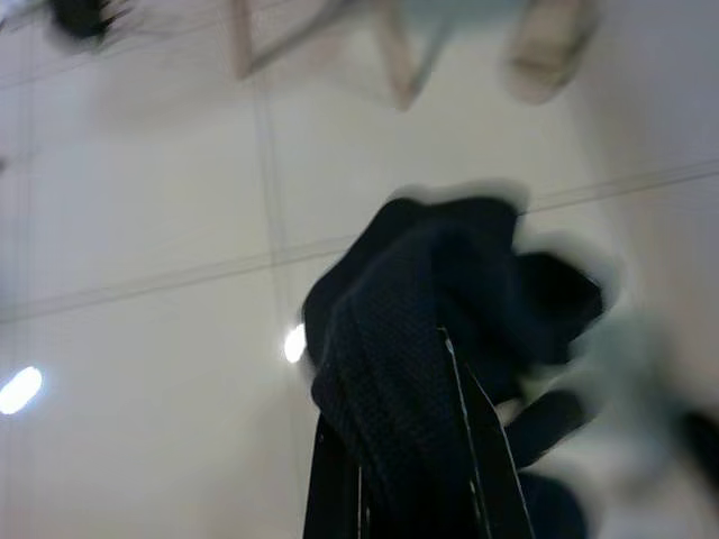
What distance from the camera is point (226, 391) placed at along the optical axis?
85.2 centimetres

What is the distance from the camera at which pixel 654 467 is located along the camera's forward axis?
2.514 ft

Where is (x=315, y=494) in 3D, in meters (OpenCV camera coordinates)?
(-0.007, 0.033, 0.066)

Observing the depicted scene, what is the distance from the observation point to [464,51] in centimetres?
88.6

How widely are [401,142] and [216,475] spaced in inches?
27.68

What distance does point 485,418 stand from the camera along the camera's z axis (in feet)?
0.237

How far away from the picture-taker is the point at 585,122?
2.709 ft

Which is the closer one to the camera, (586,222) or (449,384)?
(449,384)

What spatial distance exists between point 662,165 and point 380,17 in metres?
0.605

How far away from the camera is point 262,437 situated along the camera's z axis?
32.38 inches

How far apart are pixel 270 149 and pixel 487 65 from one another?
452 millimetres

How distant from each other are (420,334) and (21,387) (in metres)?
1.157

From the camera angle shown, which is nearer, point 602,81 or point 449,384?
point 449,384

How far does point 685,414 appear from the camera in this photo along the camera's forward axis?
0.770m

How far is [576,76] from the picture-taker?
834mm

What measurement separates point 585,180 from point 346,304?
845 millimetres

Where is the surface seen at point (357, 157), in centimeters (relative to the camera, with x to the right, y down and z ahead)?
(-1.0, -21.1, 88.5)

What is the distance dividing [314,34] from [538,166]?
536mm

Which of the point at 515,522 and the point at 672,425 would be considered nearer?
the point at 515,522

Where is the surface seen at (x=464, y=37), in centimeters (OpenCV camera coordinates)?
(19.7, -44.7, 89.2)

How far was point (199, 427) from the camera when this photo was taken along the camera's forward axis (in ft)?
2.786
